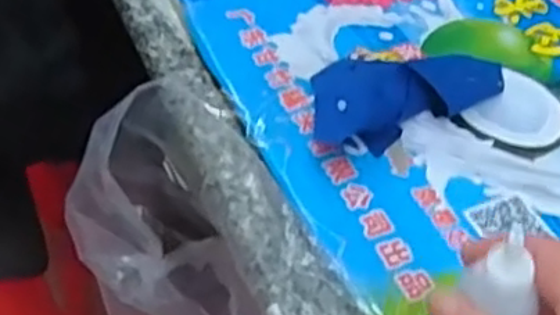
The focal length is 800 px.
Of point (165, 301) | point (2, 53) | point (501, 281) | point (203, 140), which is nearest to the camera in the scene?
point (501, 281)

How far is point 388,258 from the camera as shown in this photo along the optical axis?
1.260 ft

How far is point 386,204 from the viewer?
40.7 cm

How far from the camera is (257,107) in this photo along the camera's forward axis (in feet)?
1.485

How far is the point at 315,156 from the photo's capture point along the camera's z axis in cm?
42.5

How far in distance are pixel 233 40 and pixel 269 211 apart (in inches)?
4.92

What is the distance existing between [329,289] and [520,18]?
0.774ft

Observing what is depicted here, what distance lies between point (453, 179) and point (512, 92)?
0.079 metres

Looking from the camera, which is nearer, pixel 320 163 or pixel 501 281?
pixel 501 281

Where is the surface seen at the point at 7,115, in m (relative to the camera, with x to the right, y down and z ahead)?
(-0.236, -0.036, 0.701)

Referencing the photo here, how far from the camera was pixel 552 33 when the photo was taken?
50.0 centimetres

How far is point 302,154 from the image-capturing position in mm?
427

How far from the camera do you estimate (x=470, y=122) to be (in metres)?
0.446

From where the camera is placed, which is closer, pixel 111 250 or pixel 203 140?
pixel 203 140

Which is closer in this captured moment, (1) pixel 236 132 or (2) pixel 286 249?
(2) pixel 286 249

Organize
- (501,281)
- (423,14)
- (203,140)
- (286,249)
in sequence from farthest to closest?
(423,14) → (203,140) → (286,249) → (501,281)

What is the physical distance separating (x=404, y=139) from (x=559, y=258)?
17.4 centimetres

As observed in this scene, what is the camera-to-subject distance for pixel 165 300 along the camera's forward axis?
57.1 centimetres

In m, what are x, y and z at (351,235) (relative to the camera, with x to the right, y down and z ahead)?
(0.035, 0.038, 0.394)

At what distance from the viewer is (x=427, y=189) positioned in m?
0.415

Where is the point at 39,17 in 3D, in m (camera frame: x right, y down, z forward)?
(-0.203, -0.118, 0.681)

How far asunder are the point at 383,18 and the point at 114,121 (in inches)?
6.97
